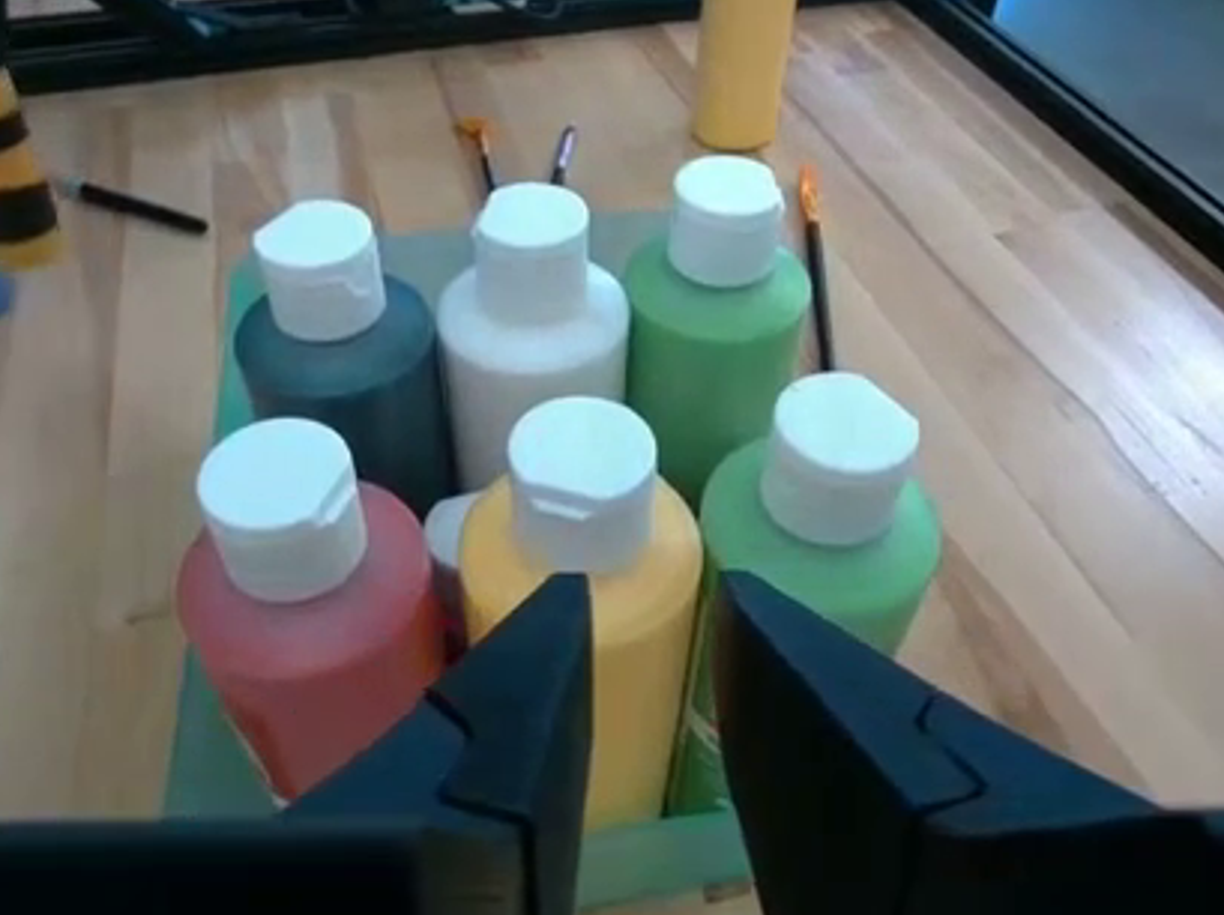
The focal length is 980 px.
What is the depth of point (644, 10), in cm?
67.8
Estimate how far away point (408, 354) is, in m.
0.235
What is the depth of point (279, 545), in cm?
16.6
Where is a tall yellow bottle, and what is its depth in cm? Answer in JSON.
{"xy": [752, 100], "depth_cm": 54.3}
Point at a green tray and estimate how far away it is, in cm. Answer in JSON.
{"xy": [665, 856], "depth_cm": 24.5}
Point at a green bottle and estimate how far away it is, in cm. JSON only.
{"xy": [713, 279], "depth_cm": 24.4}
